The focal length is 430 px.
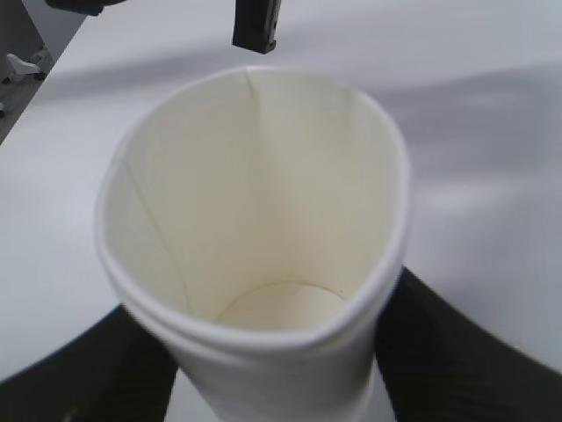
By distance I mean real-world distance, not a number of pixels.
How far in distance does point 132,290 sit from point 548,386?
0.07m

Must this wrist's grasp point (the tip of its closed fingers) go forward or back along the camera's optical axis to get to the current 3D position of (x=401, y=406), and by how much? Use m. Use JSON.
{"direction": "back", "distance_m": 0.023}

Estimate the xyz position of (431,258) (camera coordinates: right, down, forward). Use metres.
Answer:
(0.075, 0.032, 0.219)

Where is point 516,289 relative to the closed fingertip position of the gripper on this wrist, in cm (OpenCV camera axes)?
(10.9, 1.8, 7.9)

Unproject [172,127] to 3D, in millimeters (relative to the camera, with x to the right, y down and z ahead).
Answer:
(-27, -17, 107)

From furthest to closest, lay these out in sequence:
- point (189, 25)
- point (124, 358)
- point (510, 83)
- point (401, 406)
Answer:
point (189, 25), point (510, 83), point (401, 406), point (124, 358)

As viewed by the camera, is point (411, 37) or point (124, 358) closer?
point (124, 358)

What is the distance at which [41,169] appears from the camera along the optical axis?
344 mm

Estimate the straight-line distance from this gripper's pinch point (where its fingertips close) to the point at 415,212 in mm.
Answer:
148

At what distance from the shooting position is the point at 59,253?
267 mm

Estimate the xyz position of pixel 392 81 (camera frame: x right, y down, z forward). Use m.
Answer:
(0.092, -0.095, 0.361)

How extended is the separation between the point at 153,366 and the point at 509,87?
32.6 centimetres

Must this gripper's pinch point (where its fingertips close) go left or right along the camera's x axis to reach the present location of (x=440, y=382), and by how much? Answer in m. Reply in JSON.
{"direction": "right", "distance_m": 0.028}

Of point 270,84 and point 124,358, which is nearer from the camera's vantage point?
point 124,358

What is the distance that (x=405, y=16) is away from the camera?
0.46 meters

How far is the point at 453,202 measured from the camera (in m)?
0.25

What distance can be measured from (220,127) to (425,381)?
7.7cm

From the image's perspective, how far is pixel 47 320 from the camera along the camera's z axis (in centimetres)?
23.0

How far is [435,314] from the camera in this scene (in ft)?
0.29

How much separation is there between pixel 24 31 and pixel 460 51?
3549 millimetres

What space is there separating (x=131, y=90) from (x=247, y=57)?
0.12 meters

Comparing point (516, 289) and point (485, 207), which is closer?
point (516, 289)

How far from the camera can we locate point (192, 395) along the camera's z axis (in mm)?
185

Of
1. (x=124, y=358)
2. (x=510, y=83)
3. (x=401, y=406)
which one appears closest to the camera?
(x=124, y=358)

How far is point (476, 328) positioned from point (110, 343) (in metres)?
0.07

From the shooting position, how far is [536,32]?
14.97 inches

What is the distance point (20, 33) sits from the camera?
3.07 meters
